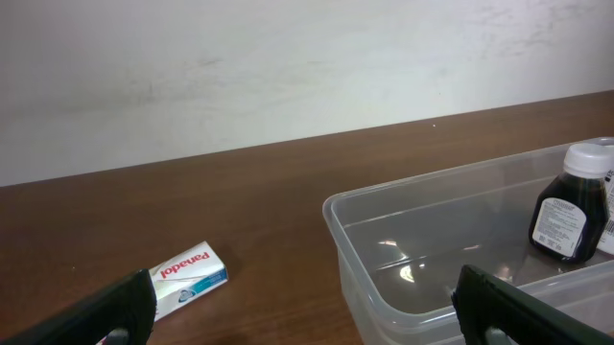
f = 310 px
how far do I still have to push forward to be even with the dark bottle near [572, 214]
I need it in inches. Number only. 6.3
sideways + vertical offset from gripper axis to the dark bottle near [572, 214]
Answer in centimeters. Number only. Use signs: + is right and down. 23.7, 8.2
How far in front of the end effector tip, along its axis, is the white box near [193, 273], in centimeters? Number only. 15.5
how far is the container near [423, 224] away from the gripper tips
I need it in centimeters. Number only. 23.5
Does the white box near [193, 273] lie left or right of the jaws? left
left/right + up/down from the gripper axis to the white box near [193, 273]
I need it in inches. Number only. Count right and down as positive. -4.3, 5.8
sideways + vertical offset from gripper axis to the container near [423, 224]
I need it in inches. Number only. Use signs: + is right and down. 4.4, 4.1
